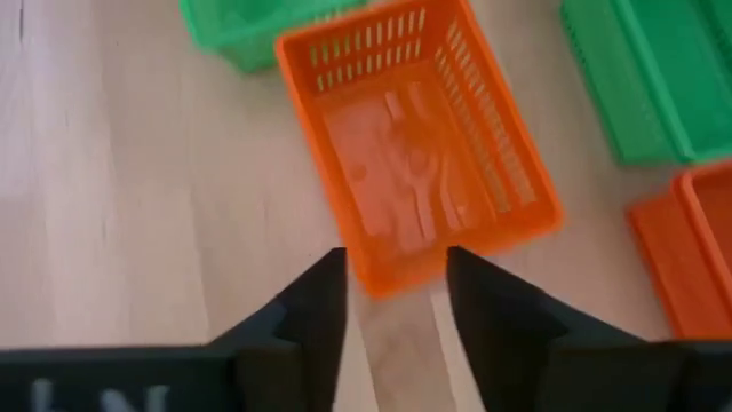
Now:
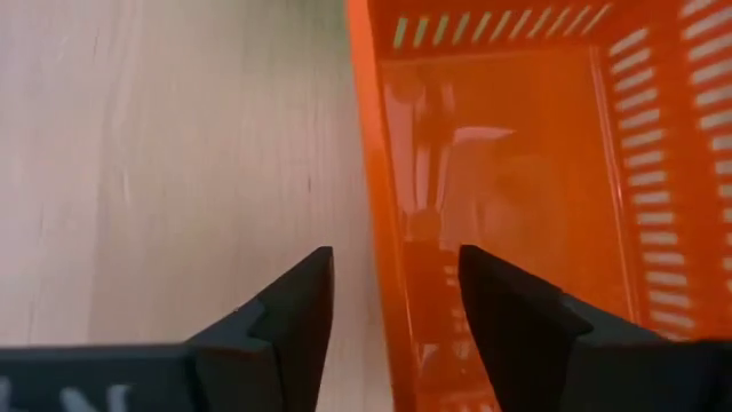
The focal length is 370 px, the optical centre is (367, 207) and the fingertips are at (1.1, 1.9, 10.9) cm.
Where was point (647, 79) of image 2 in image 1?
[453, 79]
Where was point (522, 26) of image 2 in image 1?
[381, 62]
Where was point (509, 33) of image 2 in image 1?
[376, 66]
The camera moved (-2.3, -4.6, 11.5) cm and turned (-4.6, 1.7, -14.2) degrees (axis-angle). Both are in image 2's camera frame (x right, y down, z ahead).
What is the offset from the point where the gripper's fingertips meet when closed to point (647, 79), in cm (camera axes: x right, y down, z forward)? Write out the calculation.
Same point in image 1: (453, 79)
Lens distortion: small
Without the rotation = (453, 79) rotated by (4.6, -1.7, 14.2) degrees = (477, 71)
Disparity in x = 477 − 647 = -170 px
Pixels from centre = 477 − 367 = 110 px
Depth = (focal length × move right − pixels from centre × move ahead) ÷ disparity = (370 × (-2.3) − 110 × 11.5) ÷ (-170) = (-851 − 1265) ÷ (-170) = -2116 ÷ (-170) = 12.4 cm
Right of the camera = (x − centre x) × depth ÷ focal length = (647 − 367) × 12.4 ÷ 370 = 9.4 cm
Down from the camera = (y − centre y) × depth ÷ focal length = (79 − 207) × 12.4 ÷ 370 = -4.3 cm
Offset = (right, down, depth) − fingertips = (9.4, -4.3, 12.4) − (1.1, 1.9, 10.9) = (8.3, -6.2, 1.5) cm
Would closing now pinch that exact spot? no
